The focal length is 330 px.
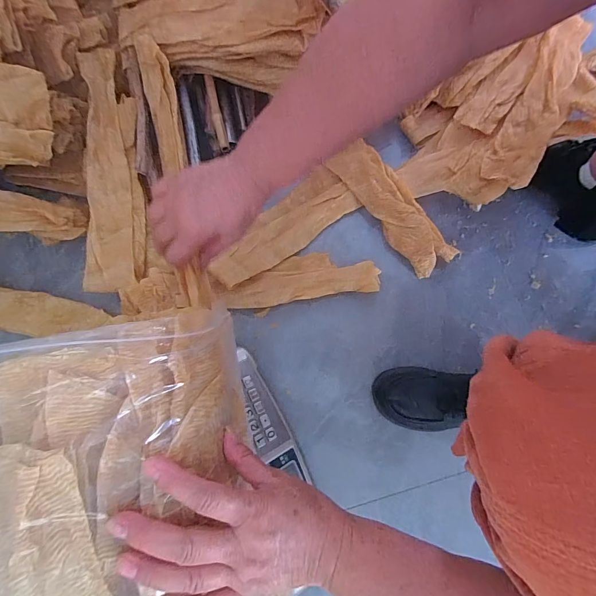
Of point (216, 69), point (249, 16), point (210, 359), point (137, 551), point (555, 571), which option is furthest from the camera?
point (216, 69)

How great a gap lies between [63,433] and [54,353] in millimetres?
54

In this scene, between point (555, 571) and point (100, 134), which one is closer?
point (555, 571)

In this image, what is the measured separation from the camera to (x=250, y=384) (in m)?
0.514

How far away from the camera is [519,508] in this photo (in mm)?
150

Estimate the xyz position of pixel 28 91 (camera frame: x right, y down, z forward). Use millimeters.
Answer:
(-352, -270, 437)

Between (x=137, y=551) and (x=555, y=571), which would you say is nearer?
(x=555, y=571)

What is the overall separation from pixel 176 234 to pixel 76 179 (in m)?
0.414

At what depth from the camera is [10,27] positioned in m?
0.420

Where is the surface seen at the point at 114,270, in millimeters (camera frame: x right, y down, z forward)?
(-294, -45, 535)

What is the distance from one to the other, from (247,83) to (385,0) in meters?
0.385

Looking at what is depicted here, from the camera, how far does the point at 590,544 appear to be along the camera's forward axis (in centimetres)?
12.3

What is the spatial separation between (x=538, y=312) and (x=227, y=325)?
524mm

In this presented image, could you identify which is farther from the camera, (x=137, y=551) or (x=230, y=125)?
(x=230, y=125)

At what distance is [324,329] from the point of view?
1.862 ft

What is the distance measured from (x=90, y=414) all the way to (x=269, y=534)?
0.500 feet

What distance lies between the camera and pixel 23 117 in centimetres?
44.6

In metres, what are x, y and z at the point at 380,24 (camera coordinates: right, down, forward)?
(0.055, -0.183, 0.223)

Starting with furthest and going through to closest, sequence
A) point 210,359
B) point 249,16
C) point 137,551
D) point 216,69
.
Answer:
point 216,69 → point 249,16 → point 210,359 → point 137,551

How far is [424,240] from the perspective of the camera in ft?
1.837

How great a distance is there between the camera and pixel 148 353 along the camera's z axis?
0.803 ft

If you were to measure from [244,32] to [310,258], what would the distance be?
33.8cm

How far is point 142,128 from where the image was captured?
50.6cm
